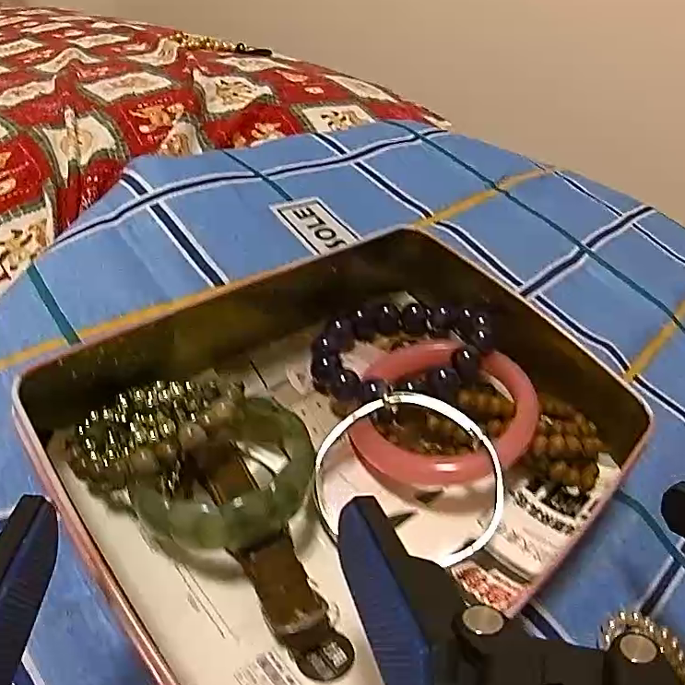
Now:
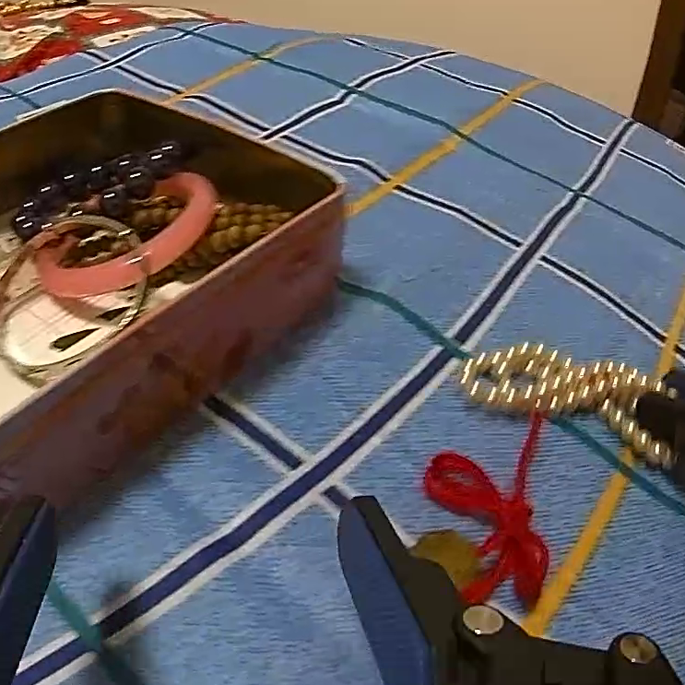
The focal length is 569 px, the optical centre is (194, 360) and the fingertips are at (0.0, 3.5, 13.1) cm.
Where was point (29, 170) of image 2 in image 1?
[314, 294]
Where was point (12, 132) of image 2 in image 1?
[317, 263]
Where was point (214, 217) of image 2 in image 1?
[538, 418]
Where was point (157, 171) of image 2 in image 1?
[479, 349]
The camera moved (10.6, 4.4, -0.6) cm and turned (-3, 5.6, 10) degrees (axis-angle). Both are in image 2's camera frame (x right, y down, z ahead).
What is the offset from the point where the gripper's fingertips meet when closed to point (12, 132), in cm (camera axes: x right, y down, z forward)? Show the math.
Same point in image 1: (317, 263)
Lens distortion: too large to triangulate
Depth ~ 23.5 cm
Right of the camera ~ -8.3 cm
Down from the camera ~ -10.4 cm
From the fingertips = (right, down, depth) - fingertips = (-8.3, -10.4, 23.5) - (0.0, 3.5, 13.1) = (-8.3, -13.9, 10.4) cm
Would closing now pinch that exact spot? no
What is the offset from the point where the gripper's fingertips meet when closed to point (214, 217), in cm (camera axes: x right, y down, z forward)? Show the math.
Same point in image 1: (538, 418)
Lens distortion: too large to triangulate
Depth ~ 20.6 cm
Right of the camera = (x - centre x) * depth / focal length = (214 - 194) * 20.6 / 569 = 0.7 cm
Down from the camera = (y - centre y) * depth / focal length = (217 - 360) * 20.6 / 569 = -5.2 cm
From the fingertips = (right, down, depth) - fingertips = (0.7, -5.2, 20.6) - (0.0, 3.5, 13.1) = (0.7, -8.7, 7.5) cm
Would closing now pinch that exact spot? no
